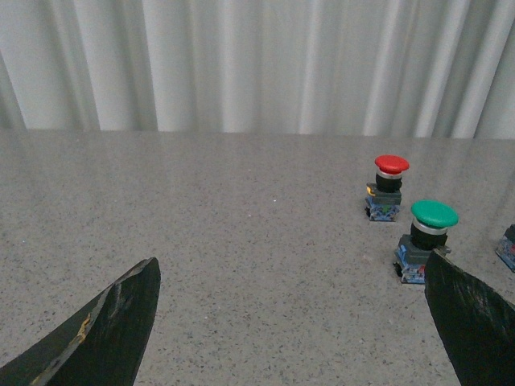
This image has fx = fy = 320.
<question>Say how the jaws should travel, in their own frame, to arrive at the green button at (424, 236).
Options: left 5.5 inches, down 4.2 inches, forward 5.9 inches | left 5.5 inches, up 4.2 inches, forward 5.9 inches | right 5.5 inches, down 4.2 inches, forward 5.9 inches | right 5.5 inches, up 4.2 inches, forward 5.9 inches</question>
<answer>right 5.5 inches, down 4.2 inches, forward 5.9 inches</answer>
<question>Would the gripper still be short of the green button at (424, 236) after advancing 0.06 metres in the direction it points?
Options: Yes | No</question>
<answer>Yes</answer>
